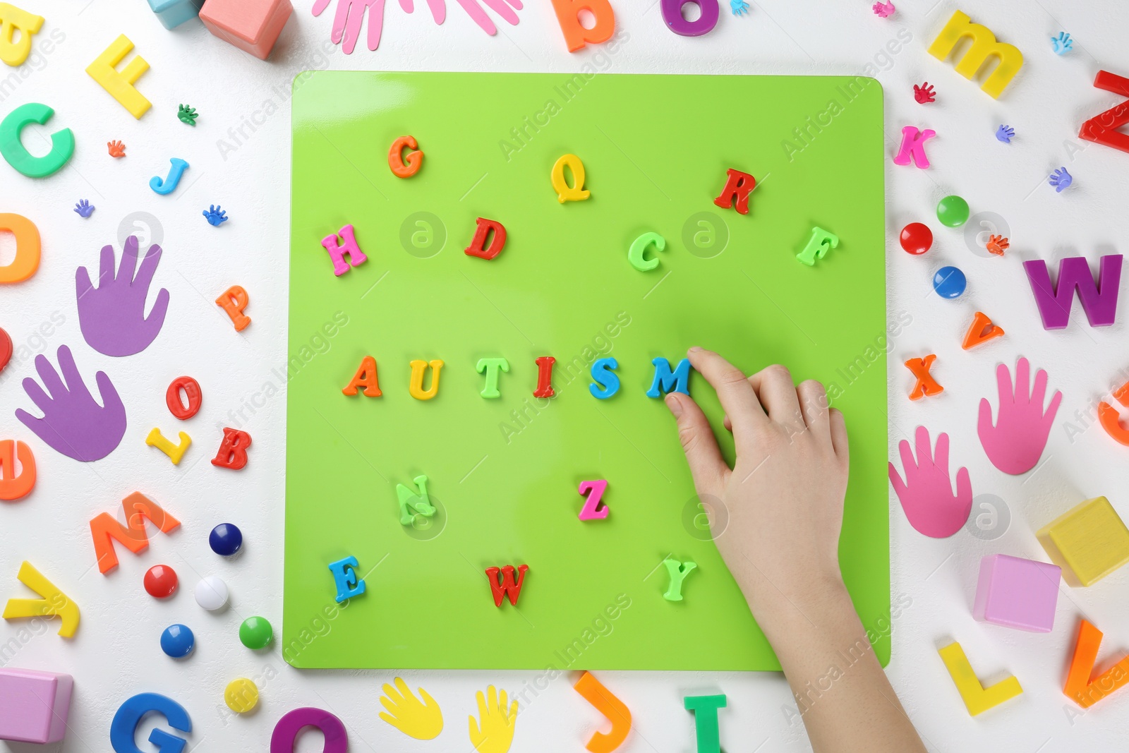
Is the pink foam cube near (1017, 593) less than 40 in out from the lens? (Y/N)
Y
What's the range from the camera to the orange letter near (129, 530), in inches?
Approximately 17.7 in.
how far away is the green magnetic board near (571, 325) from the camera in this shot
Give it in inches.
Its depth is about 17.7 in.
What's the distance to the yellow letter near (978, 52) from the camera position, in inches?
About 18.3 in.
